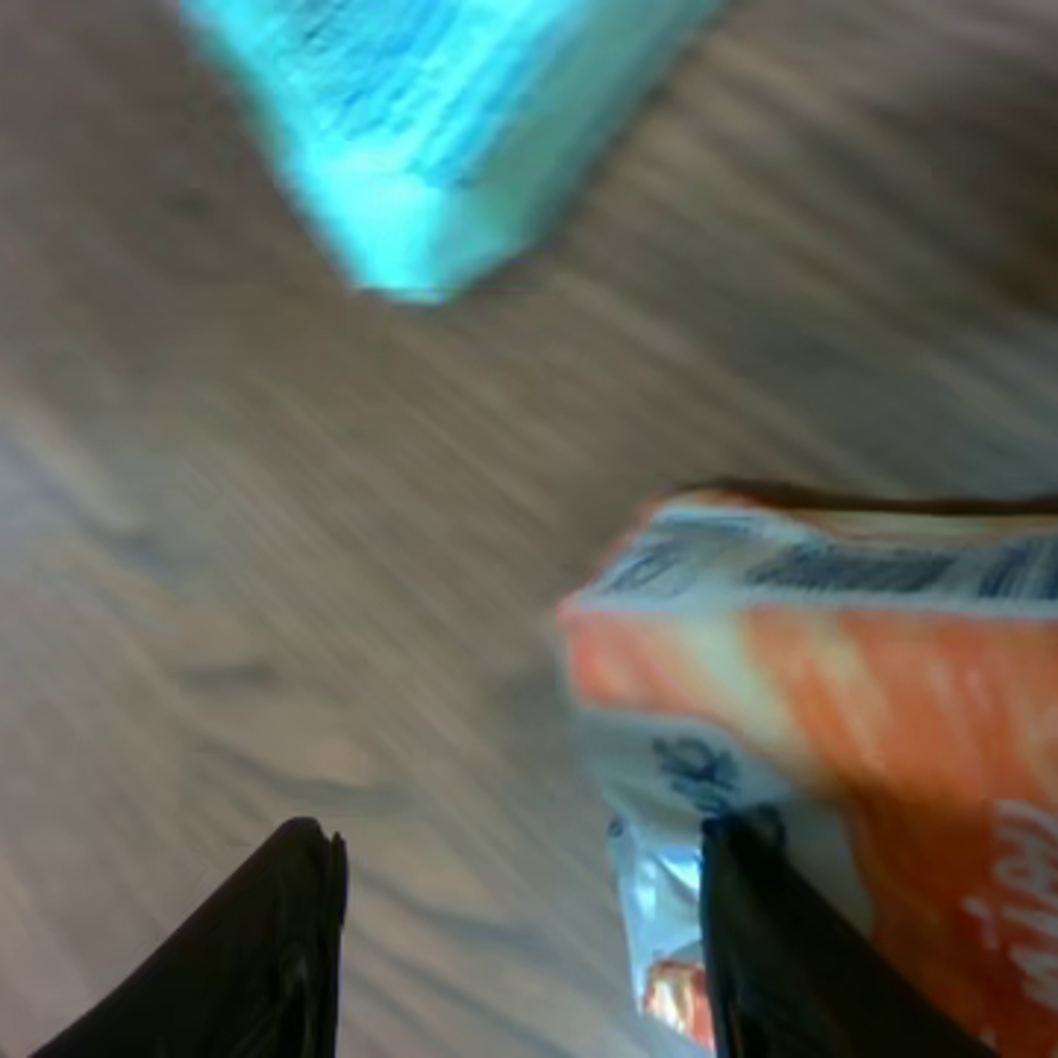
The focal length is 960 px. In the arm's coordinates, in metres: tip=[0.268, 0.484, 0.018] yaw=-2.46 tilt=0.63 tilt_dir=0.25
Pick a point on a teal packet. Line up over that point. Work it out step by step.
Teal packet: pixel (442, 107)
Going straight down, the gripper lands at: (588, 840)
Offset right in the image ≈ -0.012 m
Offset up in the image ≈ 0.073 m
Image right, in the arm's axes = (cos(yaw), sin(yaw)) = (cos(-2.46), sin(-2.46)) = (-0.777, -0.630)
Image up, in the arm's axes = (-sin(yaw), cos(yaw)) = (0.630, -0.777)
Move = offset right × image right + offset up × image up = -0.012 × (-0.777, -0.630) + 0.073 × (0.630, -0.777) = (0.055, -0.049) m
Goal = tip + move = (0.268, 0.484) + (0.055, -0.049) = (0.323, 0.435) m
Length of the move = √(0.055² + (-0.049)²) = 0.074 m
Lined up to begin with (within 0.02 m)? 0.074 ≥ 0.02, so no
